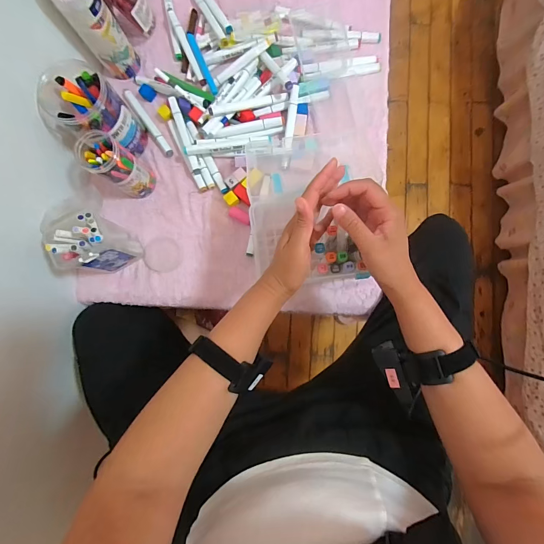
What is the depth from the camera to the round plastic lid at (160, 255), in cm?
56.9
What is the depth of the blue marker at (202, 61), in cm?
58.3
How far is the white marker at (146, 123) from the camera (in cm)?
58.7
